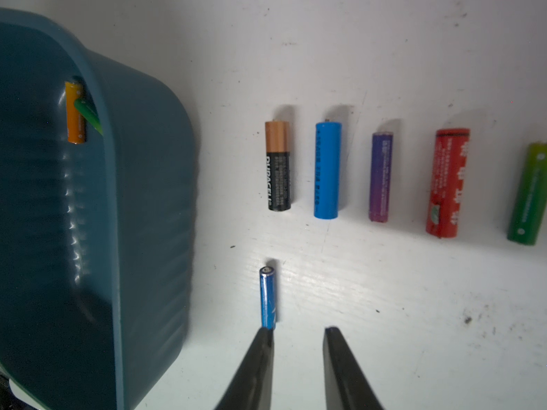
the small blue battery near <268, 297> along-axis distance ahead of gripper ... 54 mm
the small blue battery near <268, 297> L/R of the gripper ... left
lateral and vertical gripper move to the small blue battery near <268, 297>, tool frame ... left 17 mm, down 34 mm
